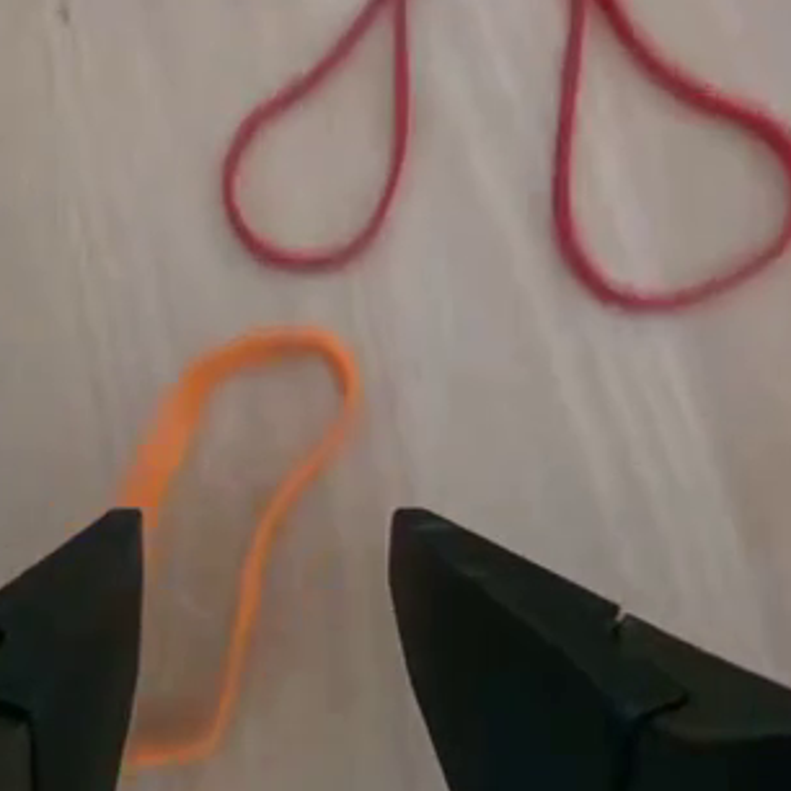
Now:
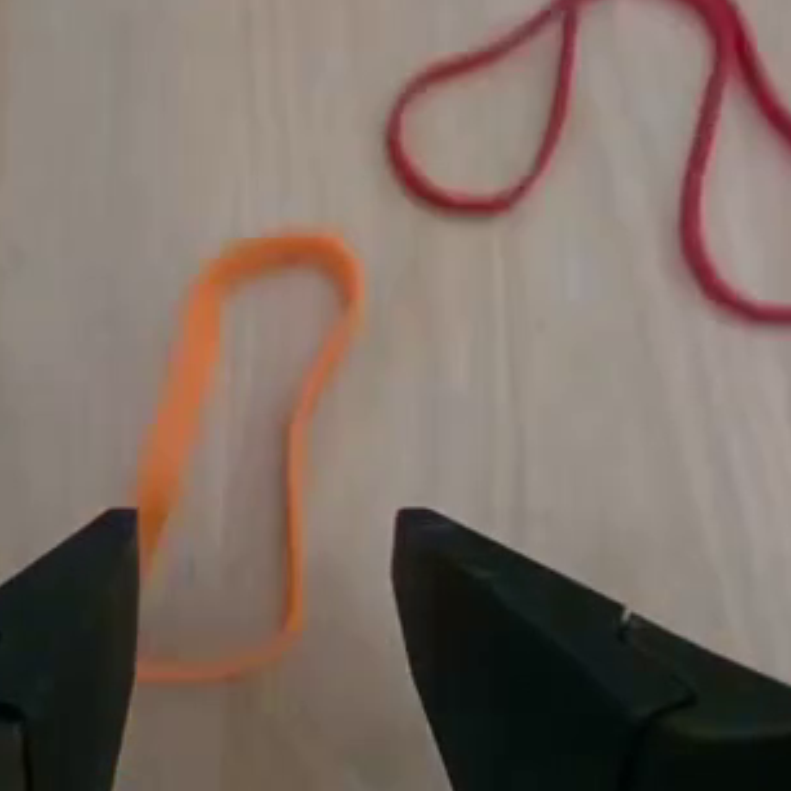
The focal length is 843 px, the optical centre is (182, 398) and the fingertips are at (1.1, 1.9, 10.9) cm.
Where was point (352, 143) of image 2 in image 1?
[190, 215]
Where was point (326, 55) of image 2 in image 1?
[147, 122]
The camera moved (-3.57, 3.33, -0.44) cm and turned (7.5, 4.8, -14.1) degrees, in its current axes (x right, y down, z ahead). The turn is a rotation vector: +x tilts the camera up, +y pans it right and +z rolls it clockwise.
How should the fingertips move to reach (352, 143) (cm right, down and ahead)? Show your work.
Same point in image 1: (190, 215)
Lens distortion: small
Corrected for the turn = (190, 215) rotated by (-7.5, -4.8, 14.1) degrees = (151, 326)
Shift in x = 151 − 352 = -201 px
Pixels from centre = 151 − 182 = -31 px
Depth = (focal length × move right − pixels from centre × move ahead) / shift = (843 × (-3.57) − (-31) × (-0.44)) / (-201) = (-3009.51 − 13.64) / (-201) = -3023.15 / (-201) = 15.0 cm
Right of the camera = (x − centre x) × depth / focal length = (352 − 182) × 15.0 / 843 = 3.0 cm
Down from the camera = (y − centre y) × depth / focal length = (143 − 398) × 15.0 / 843 = -4.5 cm
Offset = (right, down, depth) − fingertips = (3.0, -4.5, 15.0) − (1.1, 1.9, 10.9) = (1.9, -6.4, 4.1) cm
Between the fingers? no
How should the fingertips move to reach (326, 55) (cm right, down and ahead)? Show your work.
Same point in image 1: (147, 122)
Lens distortion: small
Corrected for the turn = (147, 122) rotated by (-7.5, -4.8, 14.1) degrees = (132, 229)
Shift in x = 132 − 326 = -194 px
Pixels from centre = 132 − 182 = -50 px
Depth = (focal length × move right − pixels from centre × move ahead) / shift = (843 × (-3.57) − (-50) × (-0.44)) / (-194) = (-3009.51 − 22) / (-194) = -3031.51 / (-194) = 15.6 cm
Right of the camera = (x − centre x) × depth / focal length = (326 − 182) × 15.6 / 843 = 2.7 cm
Down from the camera = (y − centre y) × depth / focal length = (55 − 398) × 15.6 / 843 = -6.3 cm
Offset = (right, down, depth) − fingertips = (2.7, -6.3, 15.6) − (1.1, 1.9, 10.9) = (1.6, -8.2, 4.7) cm
Between the fingers? no
